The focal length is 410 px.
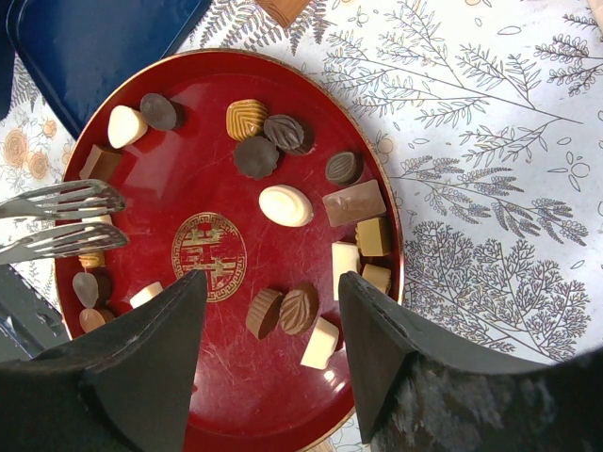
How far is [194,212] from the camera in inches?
12.50

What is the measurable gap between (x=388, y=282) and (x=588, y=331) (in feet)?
0.354

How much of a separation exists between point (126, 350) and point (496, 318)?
22.8 centimetres

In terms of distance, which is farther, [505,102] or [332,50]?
[332,50]

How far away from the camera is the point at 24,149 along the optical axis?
15.70 inches

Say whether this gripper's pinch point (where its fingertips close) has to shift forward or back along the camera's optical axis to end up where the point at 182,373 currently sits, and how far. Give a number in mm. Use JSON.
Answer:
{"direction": "back", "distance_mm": 40}

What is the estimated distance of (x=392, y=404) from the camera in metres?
0.084

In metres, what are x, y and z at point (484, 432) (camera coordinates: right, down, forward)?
(0.024, 0.027, 0.055)

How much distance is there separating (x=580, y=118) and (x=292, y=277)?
19.2cm

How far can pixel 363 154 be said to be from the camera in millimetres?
261

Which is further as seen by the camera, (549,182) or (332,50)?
(332,50)

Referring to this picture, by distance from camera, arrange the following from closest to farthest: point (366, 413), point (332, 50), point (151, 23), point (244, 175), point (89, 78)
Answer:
point (366, 413) < point (332, 50) < point (244, 175) < point (151, 23) < point (89, 78)

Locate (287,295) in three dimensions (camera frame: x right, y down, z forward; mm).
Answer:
(-10, 47, 277)

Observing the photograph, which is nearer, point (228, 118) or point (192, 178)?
point (228, 118)

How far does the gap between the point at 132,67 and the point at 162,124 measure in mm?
77

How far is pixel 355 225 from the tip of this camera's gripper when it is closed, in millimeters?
130

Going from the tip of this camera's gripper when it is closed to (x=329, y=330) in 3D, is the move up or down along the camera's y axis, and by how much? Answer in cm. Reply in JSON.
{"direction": "down", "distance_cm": 4.7}

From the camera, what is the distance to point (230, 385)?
0.310 m

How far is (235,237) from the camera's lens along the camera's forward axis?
0.997 ft

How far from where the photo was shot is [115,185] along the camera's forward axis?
34.8 cm

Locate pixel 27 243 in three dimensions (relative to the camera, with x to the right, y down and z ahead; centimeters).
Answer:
(-15.2, 1.0, 21.5)

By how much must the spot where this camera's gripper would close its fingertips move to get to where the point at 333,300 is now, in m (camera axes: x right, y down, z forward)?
(0.032, 0.030, 0.127)

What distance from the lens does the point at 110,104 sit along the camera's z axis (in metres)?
0.321

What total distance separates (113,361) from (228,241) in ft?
0.794

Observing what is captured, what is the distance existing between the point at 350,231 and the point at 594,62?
159mm

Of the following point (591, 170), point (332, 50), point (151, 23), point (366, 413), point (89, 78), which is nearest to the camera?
point (366, 413)

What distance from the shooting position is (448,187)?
25.3 cm
